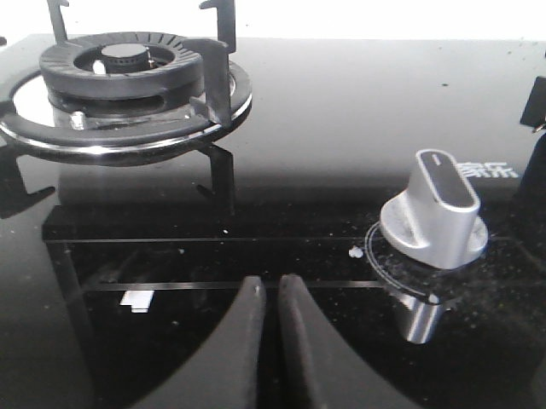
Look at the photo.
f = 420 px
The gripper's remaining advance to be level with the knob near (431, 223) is 4.5 centimeters.
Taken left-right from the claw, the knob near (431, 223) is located 6.0 centimeters to the right.
